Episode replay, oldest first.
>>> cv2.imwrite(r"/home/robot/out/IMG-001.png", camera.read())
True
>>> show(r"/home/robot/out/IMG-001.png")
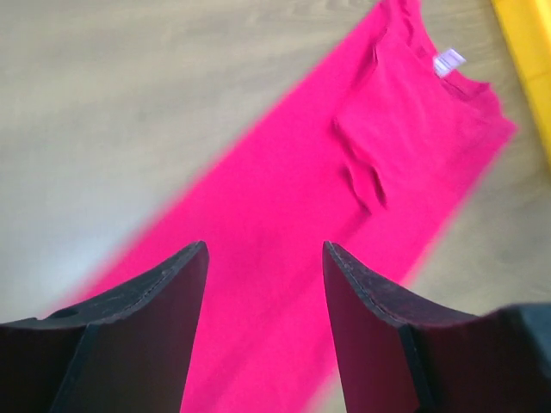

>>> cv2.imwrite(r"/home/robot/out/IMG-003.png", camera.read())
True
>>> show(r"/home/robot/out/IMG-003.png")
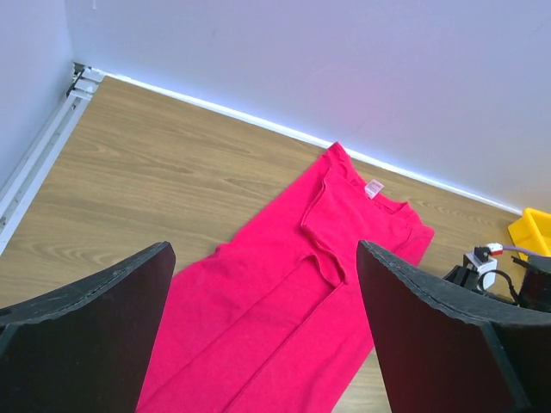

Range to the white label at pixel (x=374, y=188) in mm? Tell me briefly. The camera is 640 mm from the white label at pixel (x=374, y=188).
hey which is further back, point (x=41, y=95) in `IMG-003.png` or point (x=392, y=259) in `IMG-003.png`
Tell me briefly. Point (x=41, y=95) in `IMG-003.png` is deeper.
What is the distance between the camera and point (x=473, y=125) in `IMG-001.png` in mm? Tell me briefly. About 434 mm from the camera.
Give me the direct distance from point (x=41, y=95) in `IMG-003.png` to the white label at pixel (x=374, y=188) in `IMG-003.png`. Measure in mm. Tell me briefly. That's roughly 567 mm.
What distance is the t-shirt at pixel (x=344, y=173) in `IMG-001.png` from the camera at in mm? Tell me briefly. Roughly 375 mm from the viewpoint.
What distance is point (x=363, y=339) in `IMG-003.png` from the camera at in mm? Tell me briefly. 474 mm.
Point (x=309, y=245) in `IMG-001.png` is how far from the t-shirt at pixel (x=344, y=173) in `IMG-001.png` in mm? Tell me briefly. Close to 90 mm.
